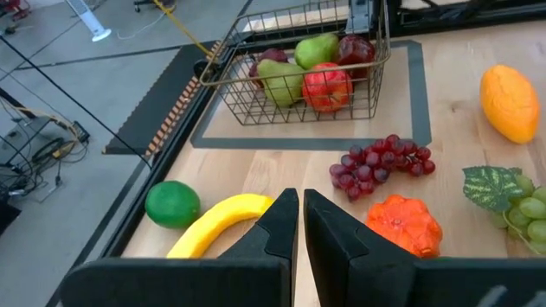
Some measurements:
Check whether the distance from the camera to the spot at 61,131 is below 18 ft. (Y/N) Y
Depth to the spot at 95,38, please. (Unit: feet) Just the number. 13.0
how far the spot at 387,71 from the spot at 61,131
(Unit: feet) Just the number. 9.3
